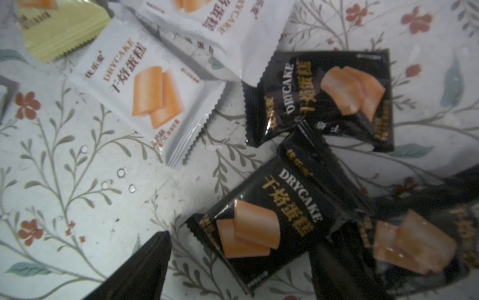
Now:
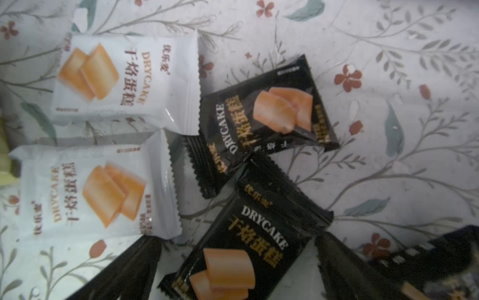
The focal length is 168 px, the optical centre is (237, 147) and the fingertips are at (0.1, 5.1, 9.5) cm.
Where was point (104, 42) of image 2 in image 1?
out of view
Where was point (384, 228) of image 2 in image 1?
[420, 174]
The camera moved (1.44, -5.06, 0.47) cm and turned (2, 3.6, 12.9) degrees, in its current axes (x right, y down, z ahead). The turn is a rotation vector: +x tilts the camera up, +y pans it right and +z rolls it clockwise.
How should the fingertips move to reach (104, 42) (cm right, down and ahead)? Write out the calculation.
In image 1: out of view, so can't triangulate
Depth by eye: about 9.8 cm
Right of the camera: about -7.8 cm
Down from the camera: about -5.7 cm
From the fingertips = (right, down, depth) - fingertips = (-7.8, -5.7, 9.8) - (0.1, 5.1, 9.5) = (-7.9, -10.8, 0.3) cm
Is that point where the fingertips would close? no
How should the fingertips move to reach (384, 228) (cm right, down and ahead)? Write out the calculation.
In image 1: (420, 174)
Lens distortion: small
Without the rotation = (420, 174) rotated by (-2, -3.6, -12.9) degrees = (401, 140)
Shift in y = 140 - 228 = -88 px
Pixels from centre = 140 - 147 = -7 px
Depth = (focal length * move down - pixels from centre * move ahead) / shift = (168 * (-5.06) - (-7) * 0.47) / (-88) = (-850.08 - (-3.29)) / (-88) = -846.79 / (-88) = 9.6 cm
Right of the camera: about 8.5 cm
Down from the camera: about 4.4 cm
From the fingertips = (right, down, depth) - fingertips = (8.5, 4.4, 9.6) - (0.1, 5.1, 9.5) = (8.4, -0.7, 0.1) cm
Is that point where the fingertips would close? no
